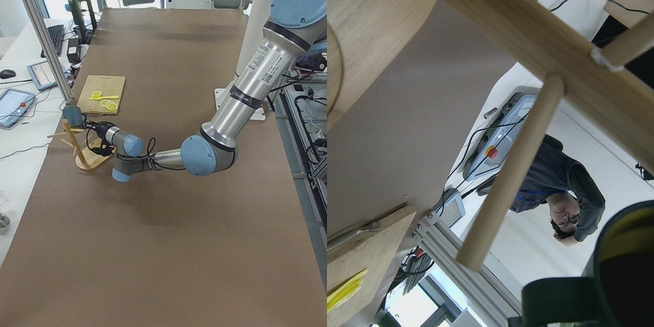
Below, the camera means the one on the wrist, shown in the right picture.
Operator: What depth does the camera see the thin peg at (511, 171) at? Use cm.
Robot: 11.7 cm
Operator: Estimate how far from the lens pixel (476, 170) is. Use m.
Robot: 0.895 m
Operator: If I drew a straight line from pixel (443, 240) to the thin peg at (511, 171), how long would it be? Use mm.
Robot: 449 mm
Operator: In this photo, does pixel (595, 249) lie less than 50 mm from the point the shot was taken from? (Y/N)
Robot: N
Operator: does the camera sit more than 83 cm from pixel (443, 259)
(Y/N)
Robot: N
